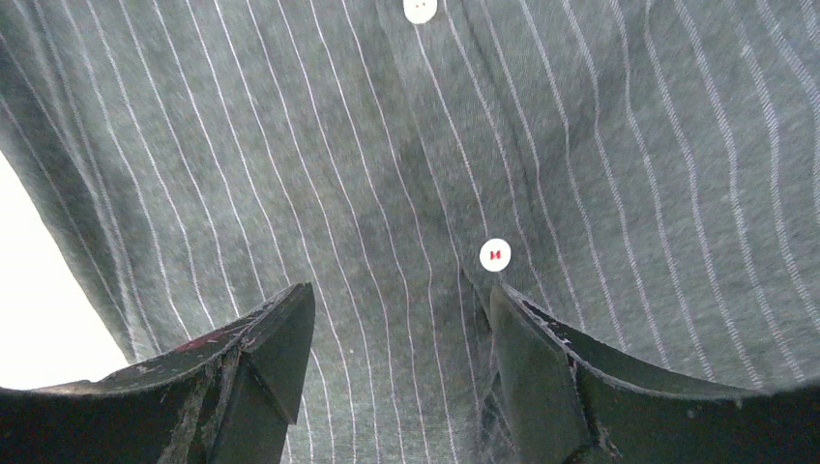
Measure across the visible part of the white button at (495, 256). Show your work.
Physical size ~ 1.3 cm
Opposite edges: (495, 239), (495, 272)
Apparent size = 272 - 239 = 33 px
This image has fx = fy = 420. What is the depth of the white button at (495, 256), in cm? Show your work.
Distance from the camera = focal length * physical size / apparent size = 420 * 1.3 / 33 = 16.5 cm
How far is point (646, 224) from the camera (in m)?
0.149
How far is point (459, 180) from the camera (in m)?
0.157
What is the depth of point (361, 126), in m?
0.159
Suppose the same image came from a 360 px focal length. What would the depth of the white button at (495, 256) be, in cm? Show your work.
Distance from the camera = focal length * physical size / apparent size = 360 * 1.3 / 33 = 14.2 cm
